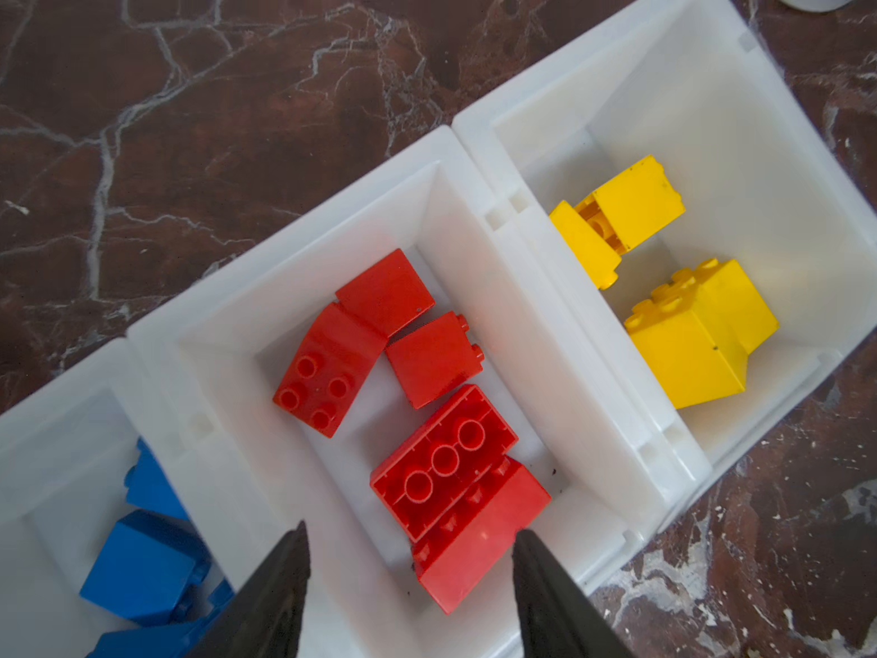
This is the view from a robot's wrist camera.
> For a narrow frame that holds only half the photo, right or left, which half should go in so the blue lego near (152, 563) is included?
left
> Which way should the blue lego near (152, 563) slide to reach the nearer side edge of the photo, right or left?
left
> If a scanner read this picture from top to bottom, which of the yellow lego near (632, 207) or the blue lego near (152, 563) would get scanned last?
the blue lego
